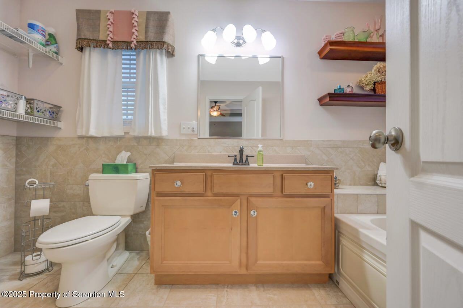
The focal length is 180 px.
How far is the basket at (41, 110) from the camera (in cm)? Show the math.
Edge pixels: (25, 105), (59, 113)
Physical size ≈ 30.1 cm
Apparent size = √((59 − 25)² + (113 − 105)²) = 35 px
Depth = focal length × physical size / apparent size = 180 × 30.1 / 35 = 154.8 cm
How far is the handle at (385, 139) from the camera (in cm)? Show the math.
Edge pixels: (368, 139), (403, 139)
Physical size ≈ 10.3 cm
Apparent size = 403 − 368 = 35 px
Depth = focal length × physical size / apparent size = 180 × 10.3 / 35 = 53.0 cm
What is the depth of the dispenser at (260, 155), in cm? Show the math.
Edge pixels: (259, 144), (260, 166)
Physical size ≈ 18.3 cm
Apparent size = √((260 − 259)² + (166 − 144)²) = 22 px
Depth = focal length × physical size / apparent size = 180 × 18.3 / 22 = 149.7 cm
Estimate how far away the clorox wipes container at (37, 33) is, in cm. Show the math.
Edge pixels: (28, 21), (44, 46)
Physical size ≈ 26.9 cm
Apparent size = √((44 − 28)² + (46 − 21)²) = 30 px
Depth = focal length × physical size / apparent size = 180 × 26.9 / 30 = 161.4 cm
